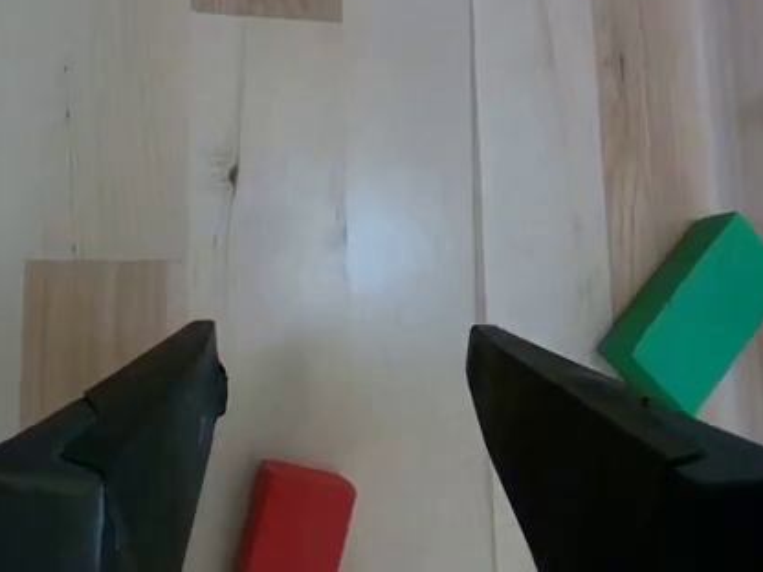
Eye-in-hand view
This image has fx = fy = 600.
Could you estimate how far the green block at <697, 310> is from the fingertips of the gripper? Approx. 130 mm.
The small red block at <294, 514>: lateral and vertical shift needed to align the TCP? Left by 11 mm, down by 61 mm.
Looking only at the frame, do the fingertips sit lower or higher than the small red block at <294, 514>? Higher.
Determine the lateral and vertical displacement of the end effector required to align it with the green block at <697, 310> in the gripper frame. Right by 110 mm, down by 25 mm.
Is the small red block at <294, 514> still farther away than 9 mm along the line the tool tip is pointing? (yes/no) Yes.
